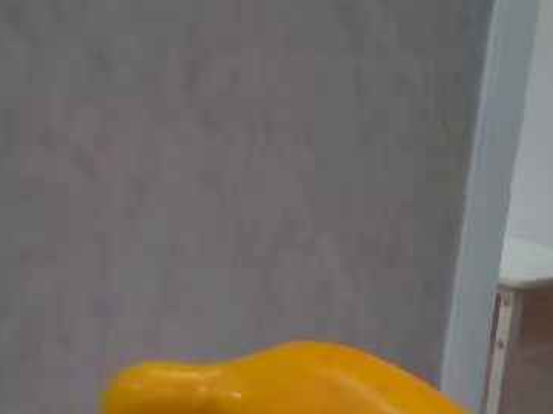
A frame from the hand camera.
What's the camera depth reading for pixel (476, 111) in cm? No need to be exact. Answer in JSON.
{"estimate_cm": 80}
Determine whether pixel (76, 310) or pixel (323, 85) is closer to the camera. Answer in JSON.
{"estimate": "pixel (76, 310)"}
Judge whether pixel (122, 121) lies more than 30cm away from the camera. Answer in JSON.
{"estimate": true}
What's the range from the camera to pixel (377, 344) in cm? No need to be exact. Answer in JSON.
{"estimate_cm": 77}
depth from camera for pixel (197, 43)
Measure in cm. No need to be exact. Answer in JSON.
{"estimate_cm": 59}
